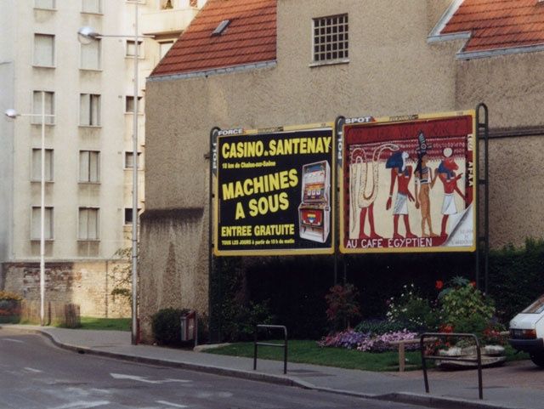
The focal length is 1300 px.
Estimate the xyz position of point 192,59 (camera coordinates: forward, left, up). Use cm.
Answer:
(3850, 235, 431)

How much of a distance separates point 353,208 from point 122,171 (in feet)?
135

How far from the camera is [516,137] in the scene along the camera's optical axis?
31.0m

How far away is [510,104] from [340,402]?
12.4m

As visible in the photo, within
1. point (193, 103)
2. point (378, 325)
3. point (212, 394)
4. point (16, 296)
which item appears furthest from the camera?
point (16, 296)

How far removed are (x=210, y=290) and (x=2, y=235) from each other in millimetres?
37332

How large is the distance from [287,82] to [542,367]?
43.3 ft

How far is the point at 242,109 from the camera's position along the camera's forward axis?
36.7 m

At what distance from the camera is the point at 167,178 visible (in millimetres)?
38375

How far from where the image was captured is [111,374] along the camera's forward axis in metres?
27.4

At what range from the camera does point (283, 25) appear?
1412 inches

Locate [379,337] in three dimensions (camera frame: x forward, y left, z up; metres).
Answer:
(30.05, -2.49, -3.07)

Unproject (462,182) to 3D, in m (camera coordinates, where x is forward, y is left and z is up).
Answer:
(30.08, -4.42, 0.51)

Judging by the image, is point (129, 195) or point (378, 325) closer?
point (378, 325)

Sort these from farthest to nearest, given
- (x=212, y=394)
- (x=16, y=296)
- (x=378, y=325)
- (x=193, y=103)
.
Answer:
(x=16, y=296) → (x=193, y=103) → (x=378, y=325) → (x=212, y=394)

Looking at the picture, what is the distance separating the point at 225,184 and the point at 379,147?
5.03m

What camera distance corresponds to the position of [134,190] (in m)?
37.2

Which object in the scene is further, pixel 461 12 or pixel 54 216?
pixel 54 216

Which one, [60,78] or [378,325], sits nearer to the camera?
[378,325]

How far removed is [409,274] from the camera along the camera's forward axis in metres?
32.3

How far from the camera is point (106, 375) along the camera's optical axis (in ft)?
89.0

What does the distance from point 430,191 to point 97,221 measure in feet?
142

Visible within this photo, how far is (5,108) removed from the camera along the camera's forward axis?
69.8 meters
